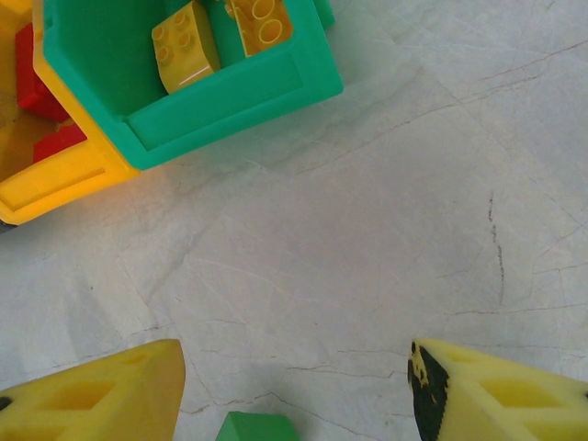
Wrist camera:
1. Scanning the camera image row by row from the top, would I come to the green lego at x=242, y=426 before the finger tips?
no
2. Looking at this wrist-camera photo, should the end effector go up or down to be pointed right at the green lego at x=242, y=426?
down
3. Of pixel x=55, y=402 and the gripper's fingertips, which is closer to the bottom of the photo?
pixel x=55, y=402
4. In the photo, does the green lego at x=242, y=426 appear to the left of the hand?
yes
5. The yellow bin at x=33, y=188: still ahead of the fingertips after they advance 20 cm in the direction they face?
no
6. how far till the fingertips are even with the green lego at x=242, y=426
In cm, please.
3.1 cm
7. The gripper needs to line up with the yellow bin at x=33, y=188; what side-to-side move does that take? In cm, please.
16.3 cm to the left
